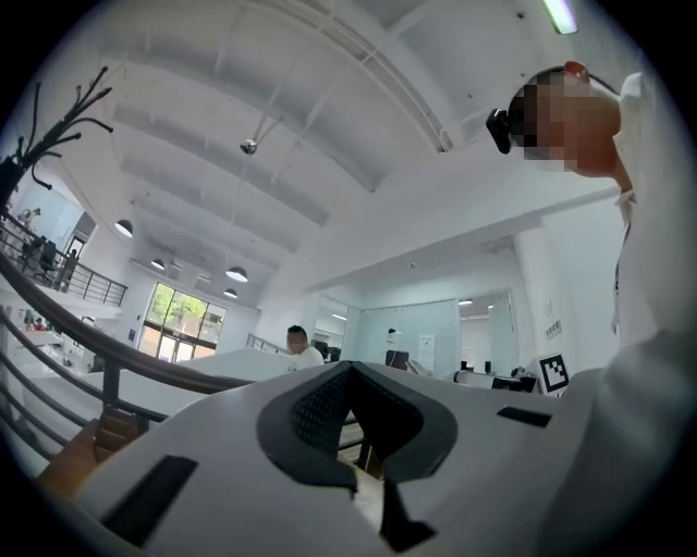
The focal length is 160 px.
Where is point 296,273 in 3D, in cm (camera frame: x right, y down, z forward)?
(-128.0, -12.7, 383.6)

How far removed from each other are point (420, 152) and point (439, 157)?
422 millimetres

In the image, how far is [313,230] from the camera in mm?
3883

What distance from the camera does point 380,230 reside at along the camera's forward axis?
2.012 metres

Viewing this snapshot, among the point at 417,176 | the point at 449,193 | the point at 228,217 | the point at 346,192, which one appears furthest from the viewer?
the point at 228,217

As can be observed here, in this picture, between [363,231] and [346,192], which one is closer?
[363,231]

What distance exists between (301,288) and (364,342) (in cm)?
224.7

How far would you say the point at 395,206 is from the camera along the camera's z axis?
6.399 feet

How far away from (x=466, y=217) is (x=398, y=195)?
1070mm

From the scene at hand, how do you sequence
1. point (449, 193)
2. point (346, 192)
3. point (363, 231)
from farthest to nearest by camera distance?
point (346, 192)
point (363, 231)
point (449, 193)

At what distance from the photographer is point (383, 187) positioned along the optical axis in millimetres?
2322

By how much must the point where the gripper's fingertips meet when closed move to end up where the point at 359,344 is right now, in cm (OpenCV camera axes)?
(25.2, 172.9, 419.0)

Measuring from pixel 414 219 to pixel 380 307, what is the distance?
2.942 metres

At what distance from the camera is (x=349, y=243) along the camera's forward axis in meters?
2.481

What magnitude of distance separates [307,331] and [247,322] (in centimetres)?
476.6

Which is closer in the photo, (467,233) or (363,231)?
(467,233)

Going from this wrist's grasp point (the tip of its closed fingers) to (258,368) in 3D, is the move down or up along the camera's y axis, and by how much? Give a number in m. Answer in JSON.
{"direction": "down", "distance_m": 1.144}

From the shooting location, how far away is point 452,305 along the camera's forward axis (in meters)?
2.926

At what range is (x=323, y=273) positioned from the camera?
9.008 feet

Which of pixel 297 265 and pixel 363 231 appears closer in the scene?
pixel 363 231

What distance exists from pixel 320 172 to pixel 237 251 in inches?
149.47

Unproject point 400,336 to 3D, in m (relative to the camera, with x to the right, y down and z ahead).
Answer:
(1.130, 1.315, 3.546)

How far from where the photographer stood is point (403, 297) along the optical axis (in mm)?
3808

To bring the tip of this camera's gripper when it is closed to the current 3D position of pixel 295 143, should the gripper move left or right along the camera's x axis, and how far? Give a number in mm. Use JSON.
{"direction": "left", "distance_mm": 769}

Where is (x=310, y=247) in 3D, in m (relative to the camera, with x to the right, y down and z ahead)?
(-0.912, -0.729, 3.724)

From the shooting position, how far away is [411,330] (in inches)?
134.17

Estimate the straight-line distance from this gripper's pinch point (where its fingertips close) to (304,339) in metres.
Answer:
1.626
